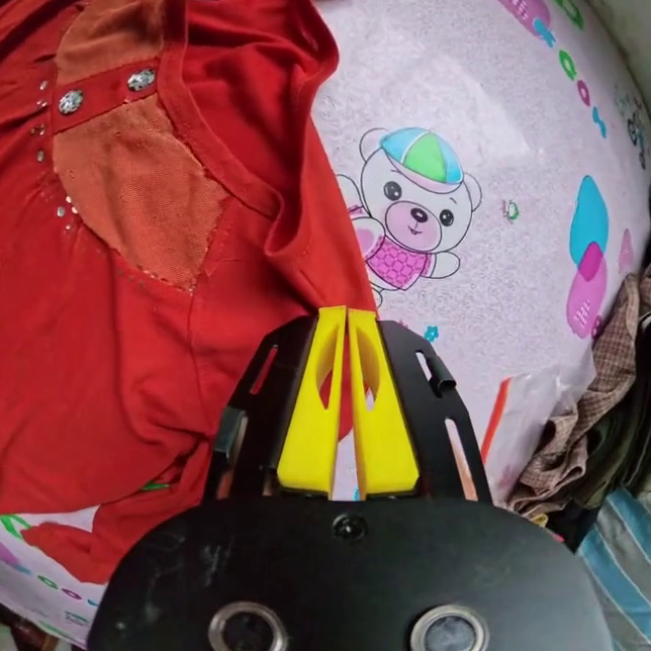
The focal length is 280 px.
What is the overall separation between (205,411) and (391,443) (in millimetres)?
153

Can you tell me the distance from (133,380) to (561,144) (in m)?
0.45

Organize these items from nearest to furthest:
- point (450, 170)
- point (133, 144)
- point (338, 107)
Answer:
point (133, 144), point (338, 107), point (450, 170)

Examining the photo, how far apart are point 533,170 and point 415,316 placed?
19.2 centimetres

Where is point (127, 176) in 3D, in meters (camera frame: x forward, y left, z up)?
(0.125, 0.113, 0.080)

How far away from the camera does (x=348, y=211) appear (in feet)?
0.57

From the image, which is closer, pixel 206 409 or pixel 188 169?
pixel 188 169

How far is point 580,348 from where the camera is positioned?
1.044 feet

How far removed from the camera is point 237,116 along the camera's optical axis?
13.3 centimetres

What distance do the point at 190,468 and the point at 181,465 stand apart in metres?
0.01

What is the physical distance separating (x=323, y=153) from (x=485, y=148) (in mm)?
143

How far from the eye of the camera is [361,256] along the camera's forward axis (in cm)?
17.7

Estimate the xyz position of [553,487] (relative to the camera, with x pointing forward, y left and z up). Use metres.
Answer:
(0.284, -0.317, -0.240)

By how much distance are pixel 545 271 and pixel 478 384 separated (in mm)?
143

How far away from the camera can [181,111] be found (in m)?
0.12

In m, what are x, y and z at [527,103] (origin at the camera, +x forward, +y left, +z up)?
(0.176, -0.193, 0.214)

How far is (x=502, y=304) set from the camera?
0.775ft

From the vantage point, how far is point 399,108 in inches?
6.21

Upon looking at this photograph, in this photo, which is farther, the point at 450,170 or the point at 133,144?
the point at 450,170

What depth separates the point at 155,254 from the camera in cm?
14.4

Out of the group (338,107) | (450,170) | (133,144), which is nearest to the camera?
(133,144)

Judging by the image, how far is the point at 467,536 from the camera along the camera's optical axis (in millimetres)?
42
